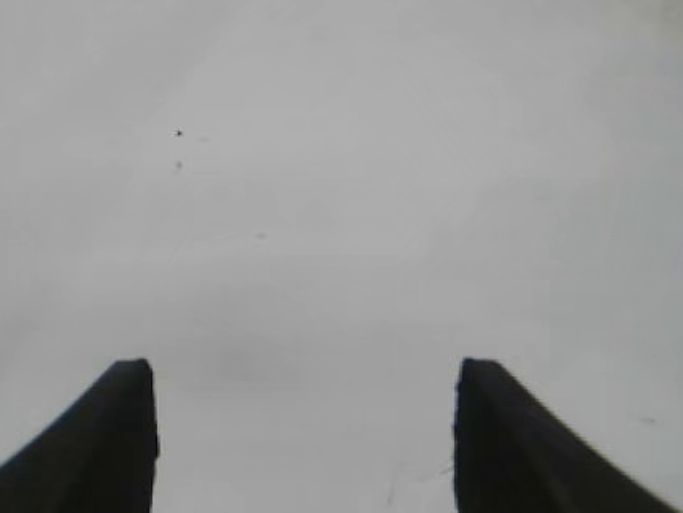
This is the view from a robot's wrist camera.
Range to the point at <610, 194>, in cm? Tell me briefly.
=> It's about 37.2 cm away.
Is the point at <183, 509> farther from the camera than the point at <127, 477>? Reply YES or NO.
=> YES
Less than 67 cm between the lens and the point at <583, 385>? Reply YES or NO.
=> YES
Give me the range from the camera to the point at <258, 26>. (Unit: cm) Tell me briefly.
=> Roughly 42.2 cm from the viewpoint.
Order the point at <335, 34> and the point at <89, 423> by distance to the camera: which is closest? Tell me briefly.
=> Pretty sure it's the point at <89, 423>.
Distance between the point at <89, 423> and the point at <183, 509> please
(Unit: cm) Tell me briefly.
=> They're about 23.2 cm apart.
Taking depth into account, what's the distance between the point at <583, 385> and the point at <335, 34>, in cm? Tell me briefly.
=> Roughly 21.0 cm in a straight line.
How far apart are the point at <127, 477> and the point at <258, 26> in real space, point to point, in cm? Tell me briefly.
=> Straight line: 34.9 cm.
